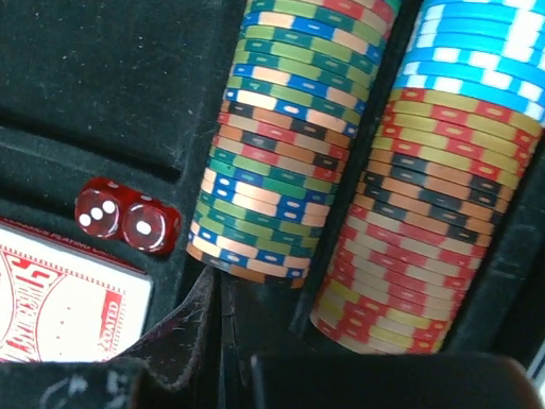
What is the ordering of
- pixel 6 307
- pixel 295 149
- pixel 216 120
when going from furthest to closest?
pixel 6 307, pixel 216 120, pixel 295 149

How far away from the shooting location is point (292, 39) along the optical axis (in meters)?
0.113

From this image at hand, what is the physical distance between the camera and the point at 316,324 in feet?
0.471

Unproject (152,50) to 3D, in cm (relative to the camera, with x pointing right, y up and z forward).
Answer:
(-4.1, 5.3, 15.5)

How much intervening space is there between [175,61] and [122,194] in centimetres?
4.9

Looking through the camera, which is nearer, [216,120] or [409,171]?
[409,171]

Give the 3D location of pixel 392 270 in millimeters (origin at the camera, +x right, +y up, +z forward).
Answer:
(32, -18, 125)

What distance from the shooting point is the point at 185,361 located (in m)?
0.073

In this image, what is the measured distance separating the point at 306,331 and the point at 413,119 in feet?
0.256

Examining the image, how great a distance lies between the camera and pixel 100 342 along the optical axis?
0.544 feet

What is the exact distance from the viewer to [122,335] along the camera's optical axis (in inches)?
6.46

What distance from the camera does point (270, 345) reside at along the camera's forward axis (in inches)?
3.27

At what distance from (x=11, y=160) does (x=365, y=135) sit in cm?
13.3

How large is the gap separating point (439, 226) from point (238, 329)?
0.197 feet

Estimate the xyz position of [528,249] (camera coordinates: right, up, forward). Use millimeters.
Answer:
(69, -12, 129)

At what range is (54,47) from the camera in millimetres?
159

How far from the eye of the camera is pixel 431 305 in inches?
4.98

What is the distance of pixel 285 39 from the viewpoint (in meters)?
0.114

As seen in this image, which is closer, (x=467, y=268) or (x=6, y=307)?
(x=467, y=268)

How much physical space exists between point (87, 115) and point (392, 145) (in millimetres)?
108

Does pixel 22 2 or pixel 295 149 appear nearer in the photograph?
pixel 295 149

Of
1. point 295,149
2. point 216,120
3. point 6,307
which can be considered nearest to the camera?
point 295,149

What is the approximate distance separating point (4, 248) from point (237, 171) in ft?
0.325
